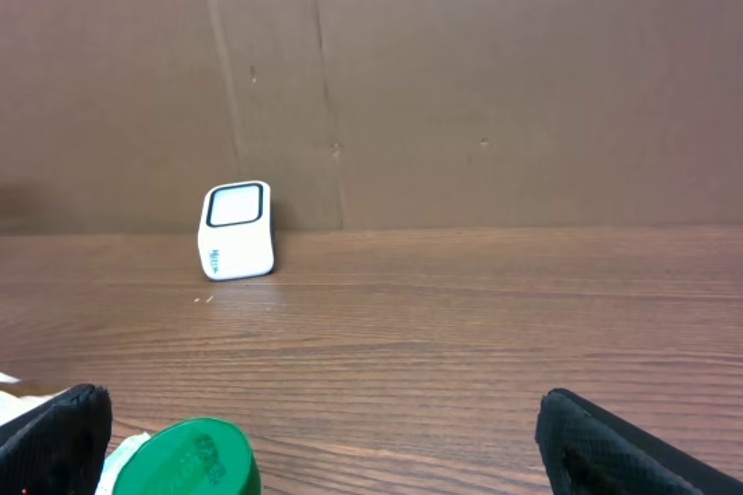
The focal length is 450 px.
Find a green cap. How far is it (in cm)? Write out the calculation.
Pixel: (194, 459)
Endpoints: (132, 456), (253, 456)
Size in pixels = 253 - 132 = 121 px
Physical size ~ 6.2 cm
Distance = focal length * physical size / size in pixels = 450 * 6.2 / 121 = 23.1 cm
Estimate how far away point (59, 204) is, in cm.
80.7
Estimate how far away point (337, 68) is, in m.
0.560
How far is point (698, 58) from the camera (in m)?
0.461
